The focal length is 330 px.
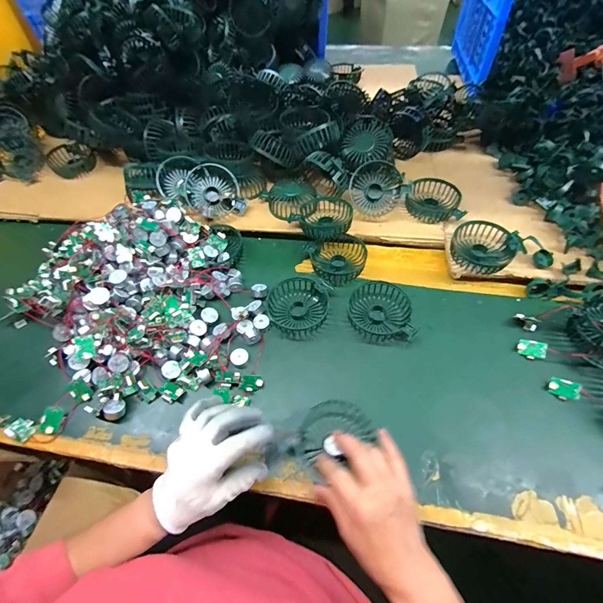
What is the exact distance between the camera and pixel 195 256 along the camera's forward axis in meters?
0.505

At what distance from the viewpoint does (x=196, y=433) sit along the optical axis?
343 millimetres

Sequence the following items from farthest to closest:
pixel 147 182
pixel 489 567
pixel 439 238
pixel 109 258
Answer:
1. pixel 489 567
2. pixel 147 182
3. pixel 439 238
4. pixel 109 258

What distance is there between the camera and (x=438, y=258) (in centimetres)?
53.8

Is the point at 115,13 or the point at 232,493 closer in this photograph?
the point at 232,493

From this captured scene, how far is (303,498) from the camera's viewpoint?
1.173 ft

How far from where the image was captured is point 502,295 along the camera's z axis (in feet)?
1.651

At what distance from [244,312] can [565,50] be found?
37.98 inches

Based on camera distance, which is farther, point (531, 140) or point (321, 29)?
point (321, 29)

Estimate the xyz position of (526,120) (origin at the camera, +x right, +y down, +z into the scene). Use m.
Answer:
(0.448, -0.361, 0.652)

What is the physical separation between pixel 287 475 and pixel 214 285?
0.941 feet

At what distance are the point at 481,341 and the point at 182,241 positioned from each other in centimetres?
47.3

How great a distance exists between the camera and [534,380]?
0.417m

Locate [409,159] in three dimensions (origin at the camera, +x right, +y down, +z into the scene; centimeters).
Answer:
(22.3, -29.2, 67.7)

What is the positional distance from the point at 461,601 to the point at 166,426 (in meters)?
0.343

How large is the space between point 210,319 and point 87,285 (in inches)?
7.11

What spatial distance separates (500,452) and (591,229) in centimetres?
38.5

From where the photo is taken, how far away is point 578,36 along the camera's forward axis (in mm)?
781

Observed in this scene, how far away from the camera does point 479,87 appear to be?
69.1 cm

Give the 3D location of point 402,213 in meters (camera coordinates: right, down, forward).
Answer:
(0.174, -0.152, 0.565)

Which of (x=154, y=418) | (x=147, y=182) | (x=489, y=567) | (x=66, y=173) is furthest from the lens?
(x=489, y=567)

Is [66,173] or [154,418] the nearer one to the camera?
[154,418]

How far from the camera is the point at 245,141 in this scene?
616 mm
